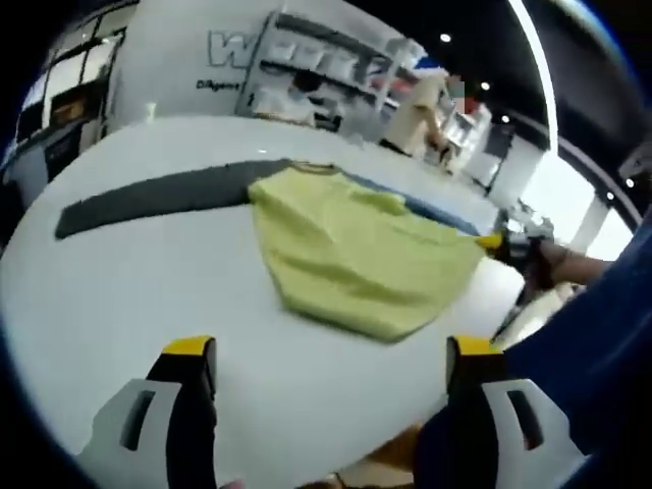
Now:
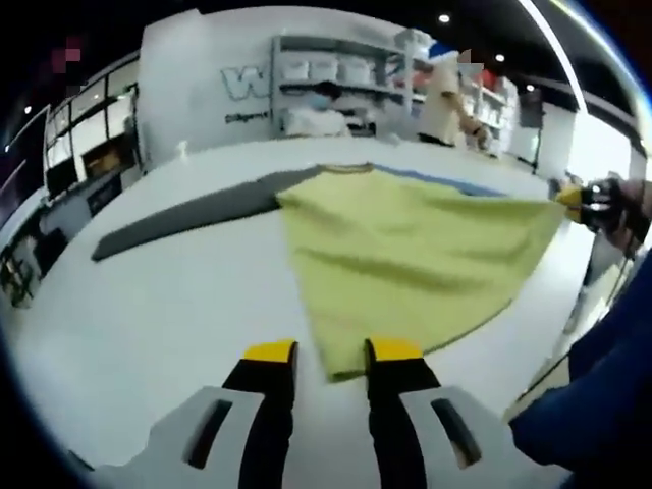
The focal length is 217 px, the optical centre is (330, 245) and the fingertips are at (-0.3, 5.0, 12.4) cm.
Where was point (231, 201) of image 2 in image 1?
[202, 187]
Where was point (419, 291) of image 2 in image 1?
[357, 300]
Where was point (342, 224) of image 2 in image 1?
[303, 226]
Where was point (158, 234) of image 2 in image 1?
[126, 215]
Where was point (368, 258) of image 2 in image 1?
[322, 263]
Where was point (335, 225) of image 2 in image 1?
[297, 226]
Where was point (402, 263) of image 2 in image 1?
[349, 271]
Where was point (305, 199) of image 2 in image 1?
[273, 195]
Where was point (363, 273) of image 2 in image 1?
[315, 277]
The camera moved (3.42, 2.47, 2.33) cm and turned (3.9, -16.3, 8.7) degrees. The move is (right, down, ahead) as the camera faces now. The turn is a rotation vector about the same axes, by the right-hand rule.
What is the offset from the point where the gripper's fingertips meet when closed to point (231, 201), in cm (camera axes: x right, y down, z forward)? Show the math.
Match in image 1: (202, 187)
Lens distortion: too large to triangulate
Estimated depth ≈ 30.5 cm
Right of the camera ≈ -15.3 cm
Down from the camera ≈ -6.7 cm
From the fingertips = (right, down, depth) - fingertips = (-15.3, -6.7, 30.5) - (-0.3, 5.0, 12.4) = (-15.0, -11.7, 18.1) cm
Would the fingertips close on that exact spot? no
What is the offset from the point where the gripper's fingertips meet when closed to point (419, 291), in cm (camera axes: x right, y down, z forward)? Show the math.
Match in image 1: (357, 300)
Lens distortion: too large to triangulate
Estimated depth ≈ 15.9 cm
Right of the camera ≈ 7.0 cm
Down from the camera ≈ 3.7 cm
From the fingertips = (right, down, depth) - fingertips = (7.0, 3.7, 15.9) - (-0.3, 5.0, 12.4) = (7.3, -1.3, 3.5) cm
Would the fingertips close on that exact spot? no
